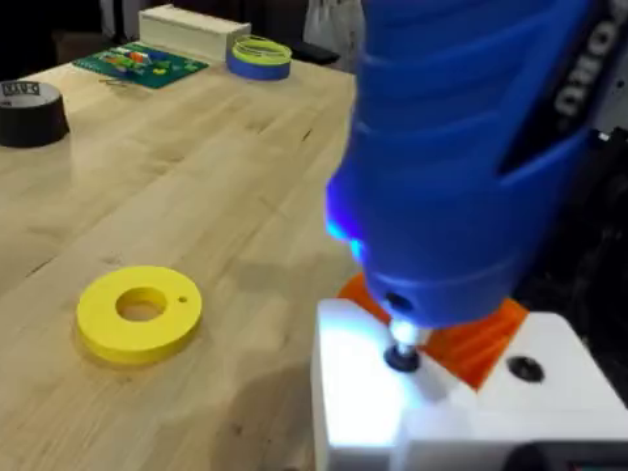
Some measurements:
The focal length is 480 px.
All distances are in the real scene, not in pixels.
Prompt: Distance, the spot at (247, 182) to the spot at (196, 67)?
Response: roughly 396 millimetres

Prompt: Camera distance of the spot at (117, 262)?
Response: Depth: 407 millimetres.

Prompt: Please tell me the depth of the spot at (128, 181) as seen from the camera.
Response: The camera is 515 millimetres from the spot at (128, 181).

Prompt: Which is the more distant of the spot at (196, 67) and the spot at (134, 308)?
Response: the spot at (196, 67)

